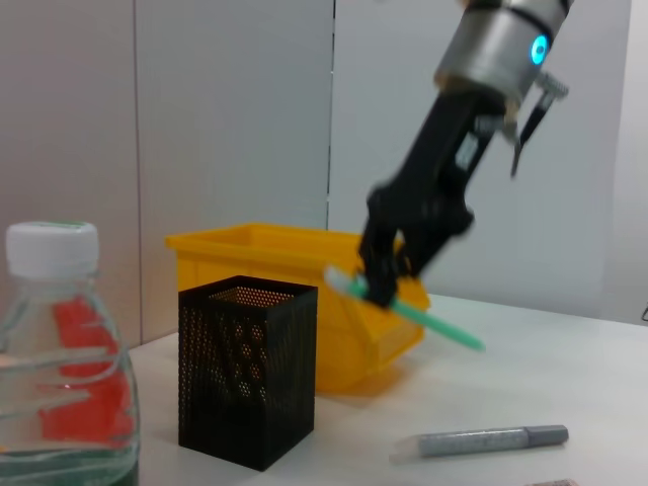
What's farther from the viewpoint: the point at x=33, y=377 or the holder? If it isn't there, say "can't see it".
=> the holder
